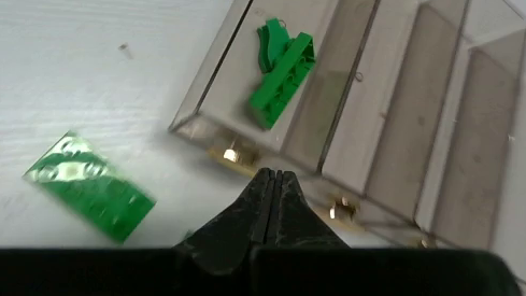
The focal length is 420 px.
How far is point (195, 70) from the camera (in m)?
0.28
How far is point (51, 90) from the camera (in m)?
0.24
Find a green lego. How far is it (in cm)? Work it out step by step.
Location: (281, 69)
Opposite edges: (256, 118), (311, 37)
Apparent size = sqrt((311 - 256)^2 + (118 - 37)^2) = 98 px
Real size: about 6.8 cm
Distance = focal length * real size / apparent size = 420 * 6.8 / 98 = 29.1 cm
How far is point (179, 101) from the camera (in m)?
0.27
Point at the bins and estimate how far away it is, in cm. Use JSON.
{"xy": [420, 74], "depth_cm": 34.7}
